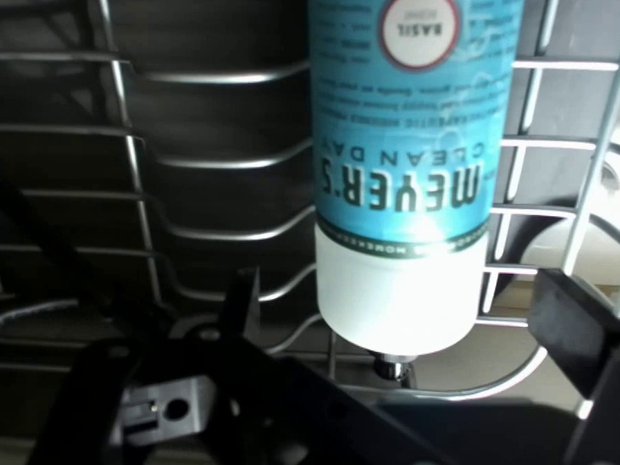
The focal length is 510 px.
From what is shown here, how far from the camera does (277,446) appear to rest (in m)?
0.101

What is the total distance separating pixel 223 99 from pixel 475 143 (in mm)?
109

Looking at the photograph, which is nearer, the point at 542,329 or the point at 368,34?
the point at 368,34

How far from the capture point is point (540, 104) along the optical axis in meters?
0.215

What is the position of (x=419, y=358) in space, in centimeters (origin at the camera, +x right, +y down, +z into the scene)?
(5.4, 6.2, 25.4)

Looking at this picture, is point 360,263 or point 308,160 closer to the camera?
point 360,263

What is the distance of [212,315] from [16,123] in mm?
126

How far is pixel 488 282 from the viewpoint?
24.5cm

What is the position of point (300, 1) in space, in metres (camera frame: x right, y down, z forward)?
(-0.004, -0.087, 0.192)

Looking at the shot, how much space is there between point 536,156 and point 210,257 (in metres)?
0.158

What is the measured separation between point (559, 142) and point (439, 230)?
0.081 metres

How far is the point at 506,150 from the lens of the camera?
0.690 feet

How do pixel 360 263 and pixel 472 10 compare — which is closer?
pixel 472 10

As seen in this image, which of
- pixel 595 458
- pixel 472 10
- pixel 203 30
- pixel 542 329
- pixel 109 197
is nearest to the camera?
pixel 595 458

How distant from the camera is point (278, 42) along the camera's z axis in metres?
0.199

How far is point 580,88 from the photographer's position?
211 millimetres

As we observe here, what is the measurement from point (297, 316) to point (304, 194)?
0.210ft

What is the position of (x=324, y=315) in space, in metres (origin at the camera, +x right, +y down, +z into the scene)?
(0.005, 0.032, 0.195)

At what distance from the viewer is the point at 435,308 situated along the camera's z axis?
0.172 m

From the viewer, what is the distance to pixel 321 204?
0.172 m

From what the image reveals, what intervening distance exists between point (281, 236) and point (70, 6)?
0.129 metres

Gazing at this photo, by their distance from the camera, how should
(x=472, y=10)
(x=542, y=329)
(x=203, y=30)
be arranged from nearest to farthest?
(x=472, y=10) → (x=542, y=329) → (x=203, y=30)

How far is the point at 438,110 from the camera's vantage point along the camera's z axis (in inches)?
5.41
